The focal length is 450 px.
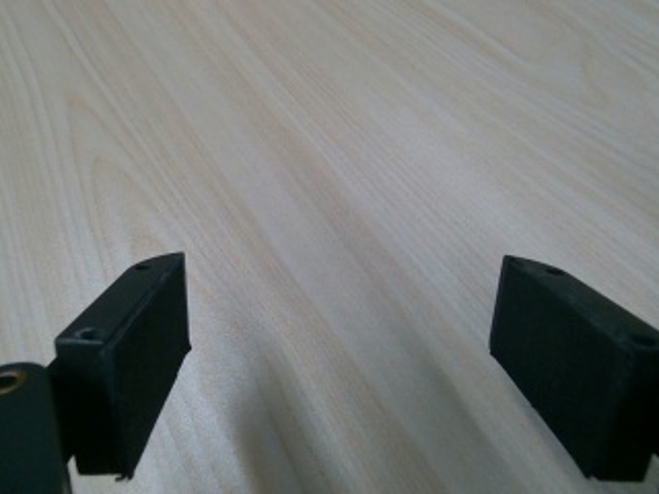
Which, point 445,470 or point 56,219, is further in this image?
point 56,219

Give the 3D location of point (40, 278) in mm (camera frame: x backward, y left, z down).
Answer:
(-141, 96, 11)

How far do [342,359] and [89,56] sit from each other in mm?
180

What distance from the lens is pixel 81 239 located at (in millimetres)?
148

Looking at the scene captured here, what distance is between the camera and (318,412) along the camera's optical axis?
117 mm

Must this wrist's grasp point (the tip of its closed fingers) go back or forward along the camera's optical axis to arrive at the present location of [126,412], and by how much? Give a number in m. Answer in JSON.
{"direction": "back", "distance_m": 0.047}

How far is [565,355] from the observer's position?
0.255ft

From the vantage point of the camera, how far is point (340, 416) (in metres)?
0.117

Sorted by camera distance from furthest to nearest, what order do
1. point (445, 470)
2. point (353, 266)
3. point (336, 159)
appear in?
1. point (336, 159)
2. point (353, 266)
3. point (445, 470)

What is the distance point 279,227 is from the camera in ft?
0.480

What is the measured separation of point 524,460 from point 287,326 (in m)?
0.068

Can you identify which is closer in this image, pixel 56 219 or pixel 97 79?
pixel 56 219

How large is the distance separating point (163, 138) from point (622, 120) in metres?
0.165

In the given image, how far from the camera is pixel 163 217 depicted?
0.494ft

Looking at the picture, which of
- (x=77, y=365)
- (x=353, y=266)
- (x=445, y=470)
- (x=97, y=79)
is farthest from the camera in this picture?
(x=97, y=79)

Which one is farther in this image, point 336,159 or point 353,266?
point 336,159

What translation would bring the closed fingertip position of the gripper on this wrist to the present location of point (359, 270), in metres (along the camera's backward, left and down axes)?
(-0.025, -0.009, 0.001)

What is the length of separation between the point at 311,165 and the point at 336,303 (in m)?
0.053

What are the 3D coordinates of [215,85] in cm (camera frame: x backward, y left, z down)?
(-18.2, 4.8, -6.7)

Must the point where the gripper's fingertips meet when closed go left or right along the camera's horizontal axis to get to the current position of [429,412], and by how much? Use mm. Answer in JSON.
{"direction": "right", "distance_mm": 25}

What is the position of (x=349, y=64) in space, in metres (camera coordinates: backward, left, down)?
(-0.184, -0.008, -0.075)

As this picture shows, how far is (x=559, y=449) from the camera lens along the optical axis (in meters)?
0.111

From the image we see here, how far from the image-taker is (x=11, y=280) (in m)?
0.141

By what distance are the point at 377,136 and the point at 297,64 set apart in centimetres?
5.2

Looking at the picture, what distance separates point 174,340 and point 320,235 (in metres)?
0.067

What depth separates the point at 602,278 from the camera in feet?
0.435

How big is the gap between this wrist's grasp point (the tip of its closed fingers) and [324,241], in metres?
0.032
